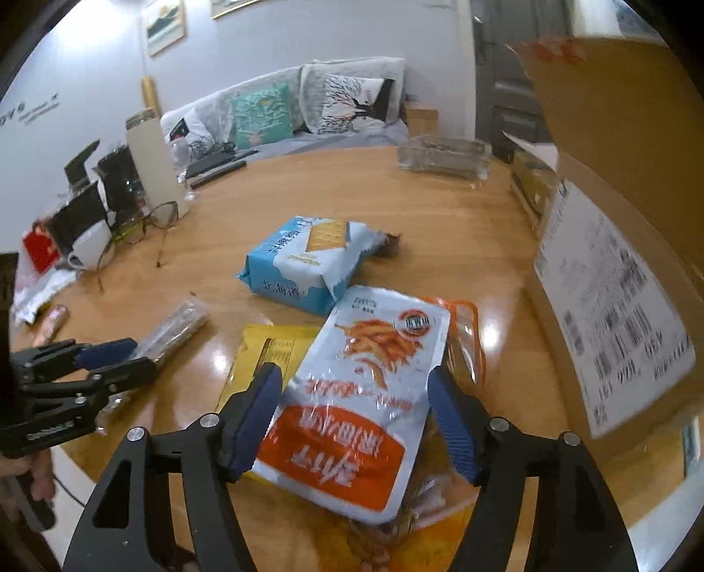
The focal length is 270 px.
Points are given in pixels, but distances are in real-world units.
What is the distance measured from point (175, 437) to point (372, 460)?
74mm

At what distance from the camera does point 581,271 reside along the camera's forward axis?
0.105m

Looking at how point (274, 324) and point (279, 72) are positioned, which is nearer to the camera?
point (274, 324)

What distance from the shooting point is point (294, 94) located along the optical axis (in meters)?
1.226

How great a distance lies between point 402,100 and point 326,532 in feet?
5.643

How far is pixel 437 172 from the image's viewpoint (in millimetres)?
380

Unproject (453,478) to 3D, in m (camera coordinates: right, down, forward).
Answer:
(0.046, 0.079, 0.095)

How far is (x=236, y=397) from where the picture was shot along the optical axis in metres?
0.086

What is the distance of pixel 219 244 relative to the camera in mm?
287

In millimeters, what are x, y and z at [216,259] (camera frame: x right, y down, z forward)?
(-144, -43, 263)

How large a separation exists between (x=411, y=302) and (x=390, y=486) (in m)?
0.103

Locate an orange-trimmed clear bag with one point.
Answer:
[467,334]

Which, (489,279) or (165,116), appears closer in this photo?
(489,279)

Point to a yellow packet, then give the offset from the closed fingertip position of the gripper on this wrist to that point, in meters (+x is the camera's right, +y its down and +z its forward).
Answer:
(264, 352), offset (-0.051, -0.006, 0.020)

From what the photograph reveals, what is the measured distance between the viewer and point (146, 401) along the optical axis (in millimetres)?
145

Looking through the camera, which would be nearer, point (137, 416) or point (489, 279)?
point (137, 416)

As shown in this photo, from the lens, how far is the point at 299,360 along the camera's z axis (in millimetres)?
142

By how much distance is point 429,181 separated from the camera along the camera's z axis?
0.363m

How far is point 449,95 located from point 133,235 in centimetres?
175.9
